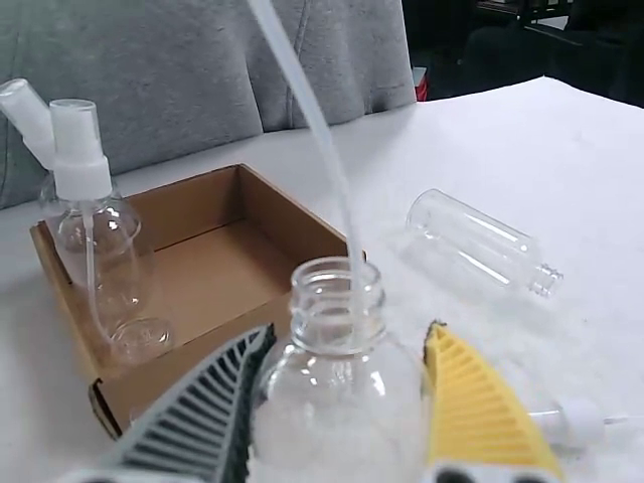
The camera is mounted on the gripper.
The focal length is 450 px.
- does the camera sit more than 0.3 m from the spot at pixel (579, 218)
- Yes.
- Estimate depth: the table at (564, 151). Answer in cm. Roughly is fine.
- About 48 cm from the camera.
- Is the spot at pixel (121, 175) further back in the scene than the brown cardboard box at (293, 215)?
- Yes.
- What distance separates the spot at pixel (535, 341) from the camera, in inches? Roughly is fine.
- The depth is 11 in.
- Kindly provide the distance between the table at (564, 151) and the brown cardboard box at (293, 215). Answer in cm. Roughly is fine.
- Approximately 33 cm.
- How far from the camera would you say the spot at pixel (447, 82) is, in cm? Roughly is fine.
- It's roughly 200 cm from the lens.
